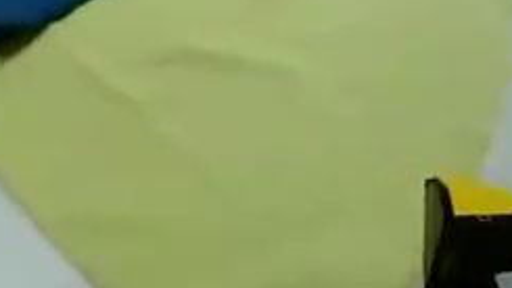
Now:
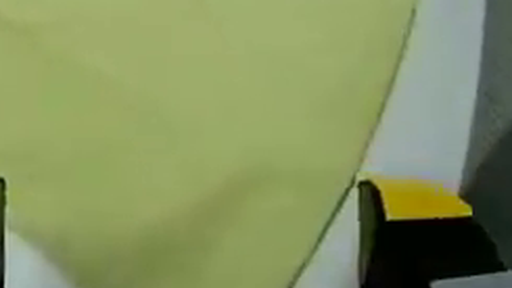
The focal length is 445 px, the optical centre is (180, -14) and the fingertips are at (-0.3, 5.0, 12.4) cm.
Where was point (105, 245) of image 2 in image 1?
out of view
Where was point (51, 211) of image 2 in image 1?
[125, 277]
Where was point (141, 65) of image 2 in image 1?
[234, 157]
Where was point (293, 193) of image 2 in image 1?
out of view
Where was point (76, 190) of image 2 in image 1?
[154, 261]
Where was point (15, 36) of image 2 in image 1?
[119, 106]
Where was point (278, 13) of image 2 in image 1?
[369, 127]
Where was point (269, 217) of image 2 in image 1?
out of view
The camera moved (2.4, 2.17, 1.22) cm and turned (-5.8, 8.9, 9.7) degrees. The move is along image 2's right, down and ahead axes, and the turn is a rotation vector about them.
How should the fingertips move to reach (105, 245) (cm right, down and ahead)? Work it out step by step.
Same point in image 1: out of view, so can't triangulate
Depth ≈ 13.5 cm
Right of the camera ≈ -2.6 cm
Down from the camera ≈ 9.0 cm
Offset = (right, down, depth) − fingertips = (-2.6, 9.0, 13.5) − (-0.3, 5.0, 12.4) = (-2.3, 4.0, 1.1) cm
Is that point where the fingertips would close? no
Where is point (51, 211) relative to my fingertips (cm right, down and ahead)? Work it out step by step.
Same point in image 1: (125, 277)
Lens distortion: too large to triangulate
Depth ≈ 14.4 cm
Right of the camera ≈ -4.8 cm
Down from the camera ≈ 8.3 cm
Offset = (right, down, depth) − fingertips = (-4.8, 8.3, 14.4) − (-0.3, 5.0, 12.4) = (-4.5, 3.3, 2.0) cm
Is that point where the fingertips would close? no
